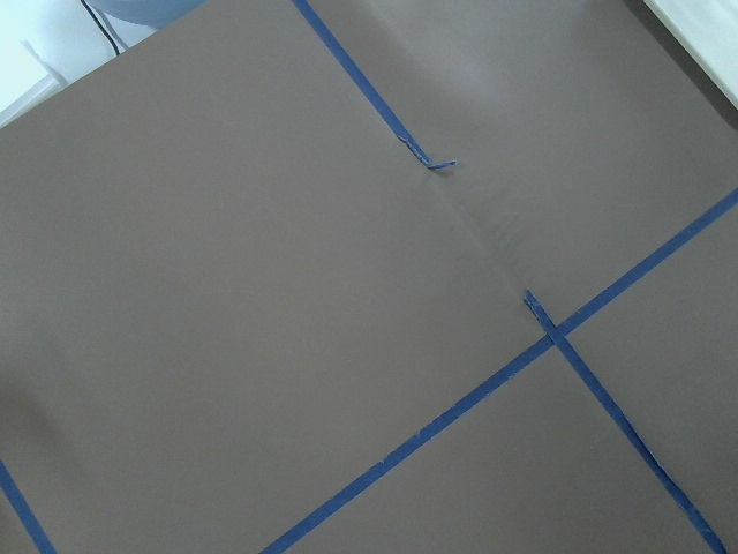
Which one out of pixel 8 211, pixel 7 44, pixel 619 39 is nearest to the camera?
pixel 8 211

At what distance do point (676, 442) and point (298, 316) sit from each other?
1.000ft

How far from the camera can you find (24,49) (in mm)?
532

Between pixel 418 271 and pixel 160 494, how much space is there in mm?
254

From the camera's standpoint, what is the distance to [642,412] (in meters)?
0.41

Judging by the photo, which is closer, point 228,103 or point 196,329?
point 196,329

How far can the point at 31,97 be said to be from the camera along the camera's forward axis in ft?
1.71

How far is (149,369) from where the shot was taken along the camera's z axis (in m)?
0.41

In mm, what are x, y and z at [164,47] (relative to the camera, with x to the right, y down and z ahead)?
(-173, -196, 451)

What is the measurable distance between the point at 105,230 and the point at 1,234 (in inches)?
3.22

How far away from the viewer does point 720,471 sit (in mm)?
405

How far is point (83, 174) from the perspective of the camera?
43.2 cm

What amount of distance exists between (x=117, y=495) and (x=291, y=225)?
0.784 ft

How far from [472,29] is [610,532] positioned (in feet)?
1.37

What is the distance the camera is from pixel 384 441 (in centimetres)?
40.3

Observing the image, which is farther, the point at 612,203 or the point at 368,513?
the point at 612,203

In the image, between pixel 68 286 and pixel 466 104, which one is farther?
pixel 466 104

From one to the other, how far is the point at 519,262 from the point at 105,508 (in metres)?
0.36

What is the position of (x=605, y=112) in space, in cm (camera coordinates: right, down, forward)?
(19.9, -14.1, 45.0)

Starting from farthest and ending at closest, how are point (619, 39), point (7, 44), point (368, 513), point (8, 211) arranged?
point (7, 44) → point (619, 39) → point (8, 211) → point (368, 513)

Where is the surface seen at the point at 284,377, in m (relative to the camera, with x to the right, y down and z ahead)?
(-0.065, 0.075, 0.409)

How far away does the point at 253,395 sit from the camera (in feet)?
1.33

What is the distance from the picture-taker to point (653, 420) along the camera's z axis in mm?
410
